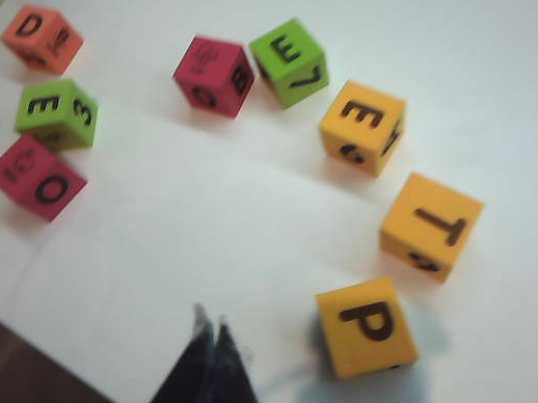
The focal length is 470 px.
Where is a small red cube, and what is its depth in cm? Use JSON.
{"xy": [213, 76], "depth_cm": 41.5}
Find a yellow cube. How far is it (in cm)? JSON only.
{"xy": [364, 127], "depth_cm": 35.9}
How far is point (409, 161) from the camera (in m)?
0.391
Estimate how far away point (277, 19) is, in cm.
49.9
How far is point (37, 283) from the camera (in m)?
0.412
